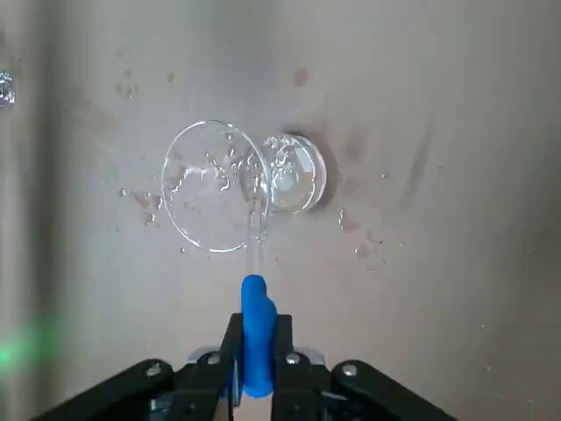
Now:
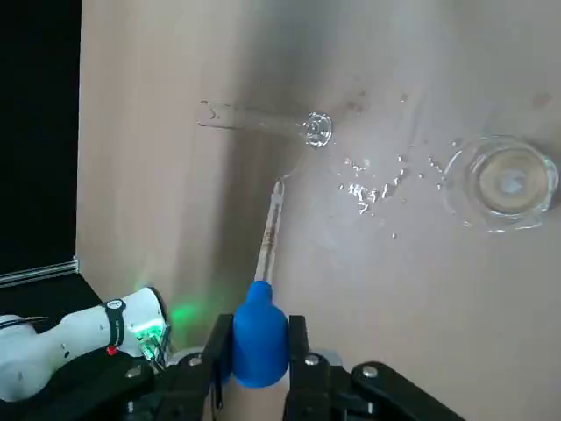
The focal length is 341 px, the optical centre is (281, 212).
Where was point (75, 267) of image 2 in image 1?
out of view
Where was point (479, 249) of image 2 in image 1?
[265, 260]
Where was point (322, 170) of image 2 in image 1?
[102, 174]
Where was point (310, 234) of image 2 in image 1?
[102, 254]
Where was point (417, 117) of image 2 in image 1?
[188, 104]
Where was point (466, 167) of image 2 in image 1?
[242, 162]
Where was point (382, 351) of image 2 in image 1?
hidden
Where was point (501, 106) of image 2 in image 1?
[266, 87]
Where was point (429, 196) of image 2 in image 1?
[210, 199]
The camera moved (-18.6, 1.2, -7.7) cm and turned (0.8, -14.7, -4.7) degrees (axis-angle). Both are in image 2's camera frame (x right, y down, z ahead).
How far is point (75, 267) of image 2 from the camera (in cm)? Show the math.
Same point in image 1: out of view, so can't triangulate
Estimated depth ~ 148.6 cm
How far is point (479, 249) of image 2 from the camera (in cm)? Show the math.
Same point in image 1: (265, 260)
Lens distortion: small
Without the rotation = (265, 260) rotated by (-0.8, 14.7, 4.7) degrees = (349, 268)
Disparity in x = 349 - 479 = -130 px
Pixels from centre = 349 - 281 = 68 px
Depth = (focal length * move right - pixels from centre * move ahead) / disparity = (341 * (-18.6) - 68 * (-7.7)) / (-130) = (-6342.6 - (-523.6)) / (-130) = -5819 / (-130) = 44.8 cm
